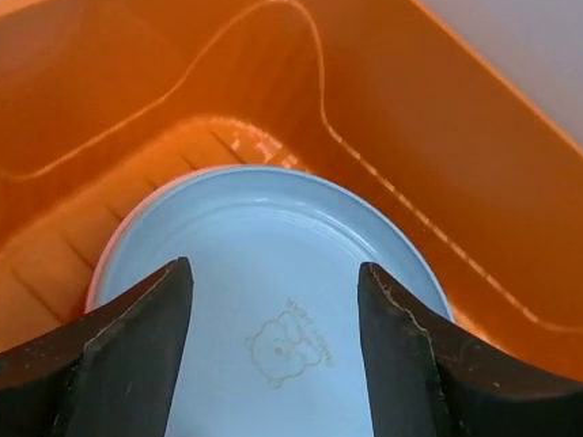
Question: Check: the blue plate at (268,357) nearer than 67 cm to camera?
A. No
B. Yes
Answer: B

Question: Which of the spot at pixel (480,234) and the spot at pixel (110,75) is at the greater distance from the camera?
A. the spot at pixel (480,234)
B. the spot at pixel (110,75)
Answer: A

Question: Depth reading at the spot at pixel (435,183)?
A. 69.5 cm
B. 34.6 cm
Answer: B

